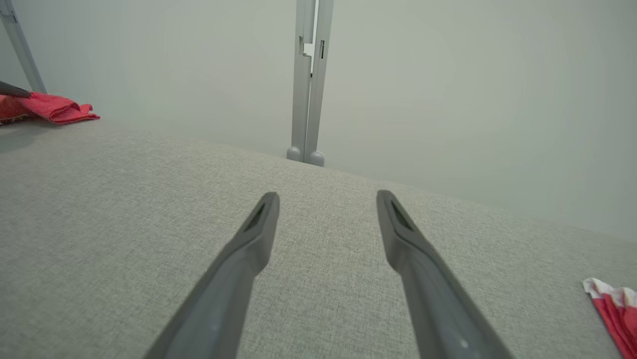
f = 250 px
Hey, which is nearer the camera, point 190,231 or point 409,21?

Between point 190,231 and point 409,21, the one that comes first in depth is point 190,231.

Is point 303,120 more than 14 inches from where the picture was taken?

yes

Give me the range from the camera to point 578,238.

From the viewpoint of this photo, point 578,238 is 10.7 inches away.

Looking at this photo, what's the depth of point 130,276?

Point 130,276 sits 6.5 inches from the camera.

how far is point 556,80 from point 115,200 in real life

The straight-line distance between point 115,200 and point 556,80 is 27.7 inches.

